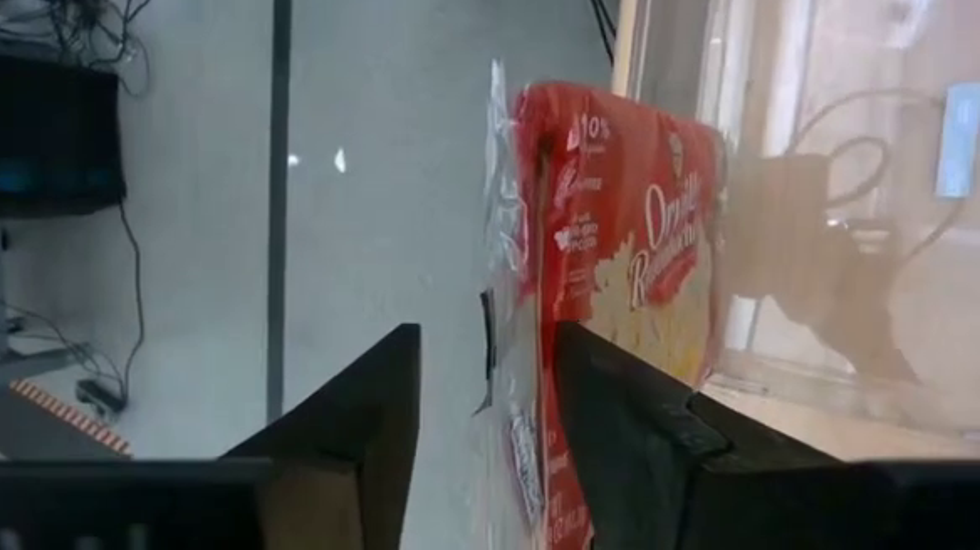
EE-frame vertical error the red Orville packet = Up by 0.034m.
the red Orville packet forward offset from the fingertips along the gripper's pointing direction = 0.020m.
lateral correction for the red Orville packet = Right.
